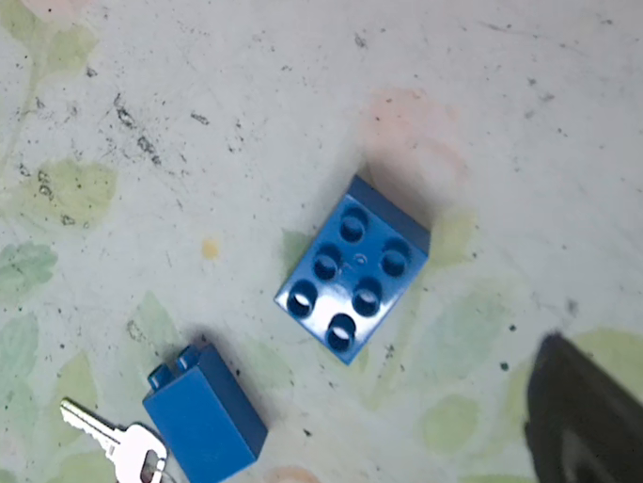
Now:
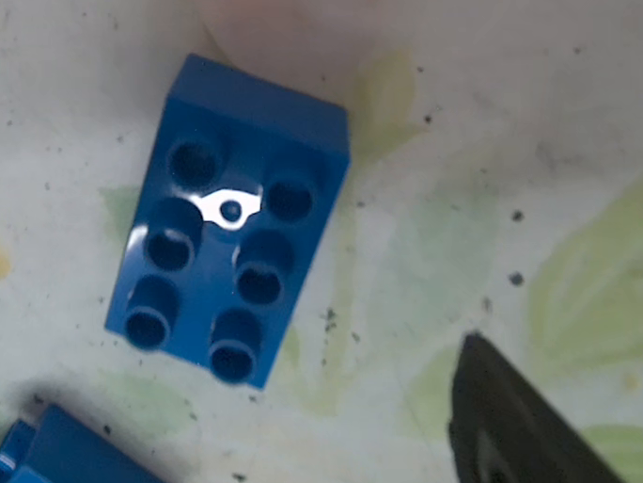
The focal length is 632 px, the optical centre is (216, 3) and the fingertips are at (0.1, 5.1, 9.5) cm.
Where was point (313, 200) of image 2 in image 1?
[404, 271]
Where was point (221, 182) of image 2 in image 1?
[360, 244]
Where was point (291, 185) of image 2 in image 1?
[394, 260]
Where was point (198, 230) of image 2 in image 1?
[341, 264]
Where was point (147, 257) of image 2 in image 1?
[310, 268]
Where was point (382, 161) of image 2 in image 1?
[443, 269]
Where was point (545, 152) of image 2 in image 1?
[536, 297]
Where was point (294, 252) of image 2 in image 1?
[385, 296]
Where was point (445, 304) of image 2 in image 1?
[459, 366]
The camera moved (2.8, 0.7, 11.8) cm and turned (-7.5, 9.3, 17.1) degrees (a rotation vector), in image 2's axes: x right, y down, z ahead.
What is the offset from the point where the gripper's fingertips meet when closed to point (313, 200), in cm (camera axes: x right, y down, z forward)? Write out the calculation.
Same point in image 1: (404, 271)
Lens distortion: small, but non-square pixels can throw off triangulation
Depth ≈ 10.0 cm
Right of the camera ≈ 1.5 cm
Down from the camera ≈ 2.9 cm
Offset = (right, down, depth) - fingertips = (1.5, 2.9, 10.0) - (0.1, 5.1, 9.5) = (1.4, -2.2, 0.5) cm
Between the fingers? maybe
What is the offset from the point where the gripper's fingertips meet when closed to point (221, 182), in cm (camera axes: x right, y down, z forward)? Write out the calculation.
Same point in image 1: (360, 244)
Lens distortion: small, but non-square pixels can throw off triangulation
Depth ≈ 10.5 cm
Right of the camera ≈ 0.1 cm
Down from the camera ≈ 2.8 cm
Offset = (right, down, depth) - fingertips = (0.1, 2.8, 10.5) - (0.1, 5.1, 9.5) = (0.0, -2.3, 1.0) cm
Between the fingers? no
